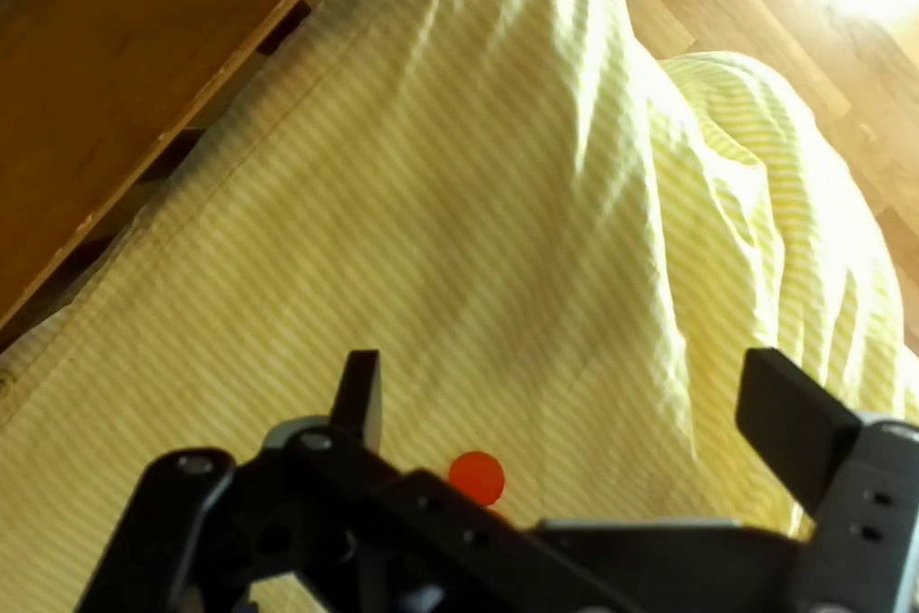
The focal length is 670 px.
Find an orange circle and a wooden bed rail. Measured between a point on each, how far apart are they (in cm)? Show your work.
Orange circle: pixel (474, 472), depth ≈ 37.8 cm
Wooden bed rail: pixel (125, 34), depth ≈ 22.6 cm
Difference across the image ≈ 22.7 cm
Depth difference = 37.8 − 22.6 = 15.2 cm
Total distance = √(difference across the image² + depth difference²) = √(22.7² + 15.2²) = 27.3 cm
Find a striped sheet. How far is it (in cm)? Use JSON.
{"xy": [498, 200], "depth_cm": 32.8}
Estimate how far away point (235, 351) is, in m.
0.356
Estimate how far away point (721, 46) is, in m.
1.072
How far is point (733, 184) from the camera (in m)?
0.353
